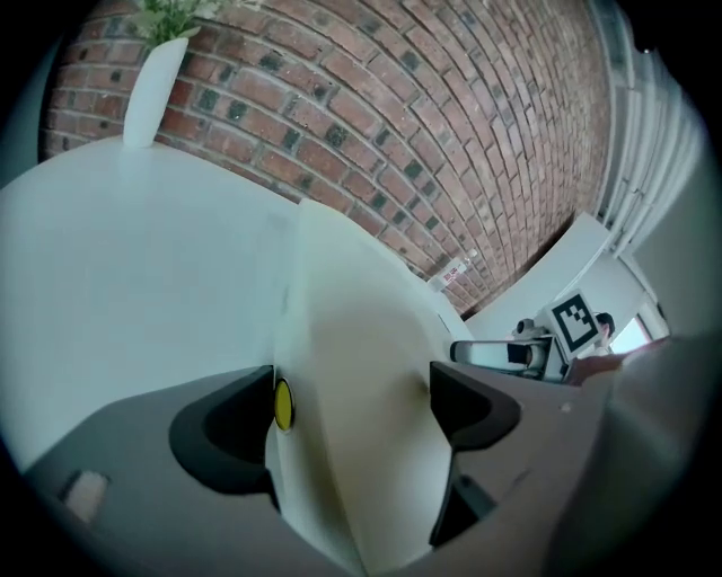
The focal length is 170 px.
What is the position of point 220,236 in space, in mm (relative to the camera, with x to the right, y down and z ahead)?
(-176, -65, 176)

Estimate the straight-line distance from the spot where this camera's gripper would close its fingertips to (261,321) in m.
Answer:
0.12

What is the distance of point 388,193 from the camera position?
39.8 centimetres

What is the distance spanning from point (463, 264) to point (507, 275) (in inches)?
28.96

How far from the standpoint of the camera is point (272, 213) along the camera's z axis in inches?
10.93

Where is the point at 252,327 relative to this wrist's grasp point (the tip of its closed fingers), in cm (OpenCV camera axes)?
(-11.0, -1.5, 3.5)

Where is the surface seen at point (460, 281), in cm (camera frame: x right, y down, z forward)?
(53.7, -3.2, 82.4)

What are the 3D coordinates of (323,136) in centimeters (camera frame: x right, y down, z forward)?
(-7.2, -30.1, 27.1)

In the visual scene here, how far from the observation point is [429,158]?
34.6 centimetres

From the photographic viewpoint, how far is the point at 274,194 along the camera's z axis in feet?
1.04

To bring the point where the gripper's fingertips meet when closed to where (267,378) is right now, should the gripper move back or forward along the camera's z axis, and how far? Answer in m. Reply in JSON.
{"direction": "back", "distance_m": 0.024}

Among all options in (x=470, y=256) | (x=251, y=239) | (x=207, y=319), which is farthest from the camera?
(x=470, y=256)

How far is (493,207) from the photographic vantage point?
0.51 m

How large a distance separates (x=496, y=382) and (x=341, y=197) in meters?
0.42

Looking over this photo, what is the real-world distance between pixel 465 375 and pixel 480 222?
0.68m

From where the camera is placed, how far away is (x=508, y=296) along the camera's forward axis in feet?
3.20

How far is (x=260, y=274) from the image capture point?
0.618 feet

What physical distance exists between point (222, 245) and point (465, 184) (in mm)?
604

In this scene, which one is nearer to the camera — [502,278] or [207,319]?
[207,319]

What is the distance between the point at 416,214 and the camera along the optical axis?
46.6 cm

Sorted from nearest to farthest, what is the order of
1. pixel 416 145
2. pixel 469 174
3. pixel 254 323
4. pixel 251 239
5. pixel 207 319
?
pixel 207 319, pixel 254 323, pixel 251 239, pixel 416 145, pixel 469 174

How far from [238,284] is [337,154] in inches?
12.75

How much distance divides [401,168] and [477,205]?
0.34 meters

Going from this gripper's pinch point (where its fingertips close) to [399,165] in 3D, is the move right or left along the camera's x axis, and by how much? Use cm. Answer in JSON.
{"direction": "right", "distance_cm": 8.8}

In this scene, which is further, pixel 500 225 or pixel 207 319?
pixel 500 225

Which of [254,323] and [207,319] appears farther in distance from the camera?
[254,323]

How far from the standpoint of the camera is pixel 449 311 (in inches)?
26.52
